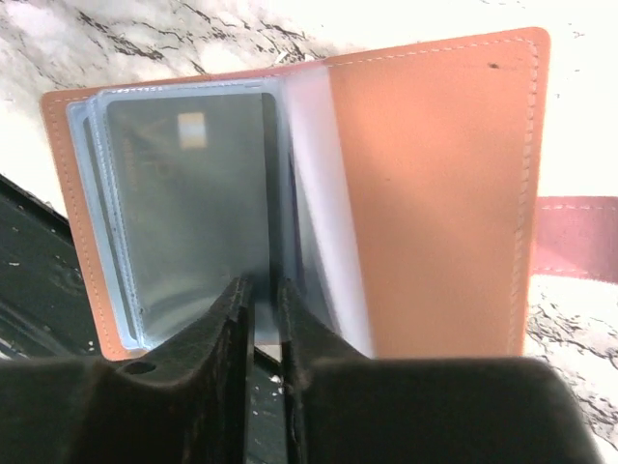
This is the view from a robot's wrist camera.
### What distance is there between the credit cards @ x=187, y=203 and point x=227, y=252? Use inches. Answer in JSON.
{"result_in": 0.9}

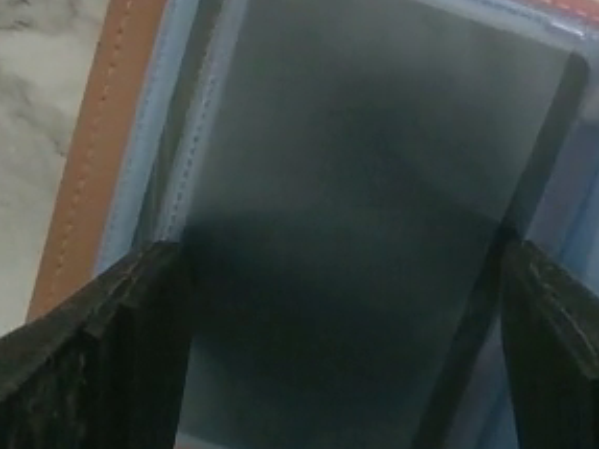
### What distance is there between the card holder @ x=76, y=161 and point x=236, y=205? Use inches. Answer in JSON.
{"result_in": 1.2}

